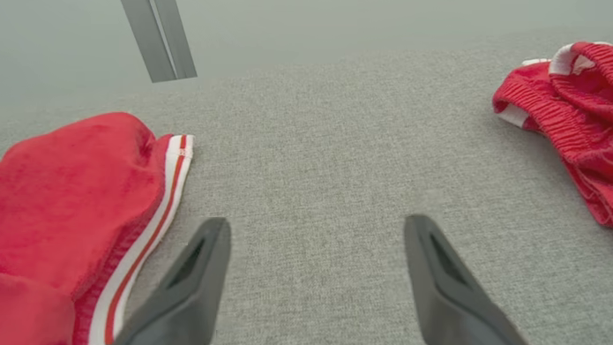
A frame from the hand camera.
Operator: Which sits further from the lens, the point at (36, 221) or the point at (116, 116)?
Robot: The point at (116, 116)
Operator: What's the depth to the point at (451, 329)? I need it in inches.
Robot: 3.1 inches
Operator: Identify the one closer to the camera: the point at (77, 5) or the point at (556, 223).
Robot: The point at (556, 223)
